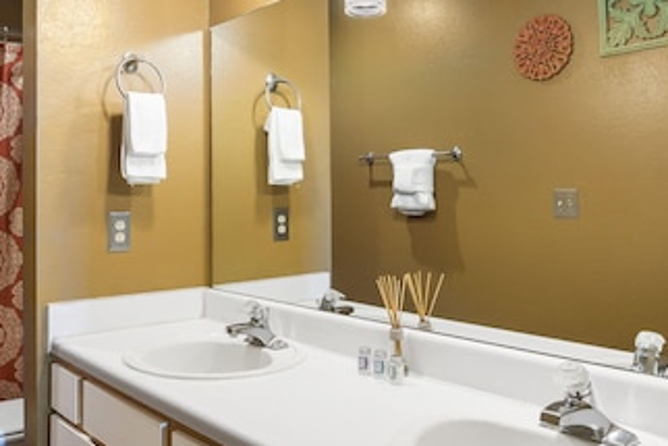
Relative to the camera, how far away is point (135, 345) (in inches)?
67.5

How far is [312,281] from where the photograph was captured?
1.83 meters

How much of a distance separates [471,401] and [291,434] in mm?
408

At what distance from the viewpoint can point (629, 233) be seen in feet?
4.01

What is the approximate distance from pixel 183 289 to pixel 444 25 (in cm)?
121

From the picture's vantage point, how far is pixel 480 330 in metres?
1.44

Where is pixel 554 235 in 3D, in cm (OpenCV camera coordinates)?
(46, 2, 133)

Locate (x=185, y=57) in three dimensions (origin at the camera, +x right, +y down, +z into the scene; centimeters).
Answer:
(-52, -58, 208)

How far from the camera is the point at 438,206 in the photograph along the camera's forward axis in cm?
152

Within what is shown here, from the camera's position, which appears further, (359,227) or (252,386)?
(359,227)

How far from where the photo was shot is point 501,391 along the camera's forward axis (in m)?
1.31

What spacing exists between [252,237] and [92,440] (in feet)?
2.57

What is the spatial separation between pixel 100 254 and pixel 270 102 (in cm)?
72

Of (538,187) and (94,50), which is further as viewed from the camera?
(94,50)

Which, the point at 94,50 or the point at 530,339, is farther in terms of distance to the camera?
the point at 94,50

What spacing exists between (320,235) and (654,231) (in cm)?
89

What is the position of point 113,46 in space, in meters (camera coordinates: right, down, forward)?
(-0.71, -0.56, 1.89)

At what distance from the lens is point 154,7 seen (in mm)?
1984

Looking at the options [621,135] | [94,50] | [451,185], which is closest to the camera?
[621,135]

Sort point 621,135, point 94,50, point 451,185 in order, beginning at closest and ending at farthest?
point 621,135
point 451,185
point 94,50

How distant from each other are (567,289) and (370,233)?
537 millimetres

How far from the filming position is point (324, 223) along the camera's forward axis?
1.79 meters

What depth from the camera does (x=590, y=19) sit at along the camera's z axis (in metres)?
1.26
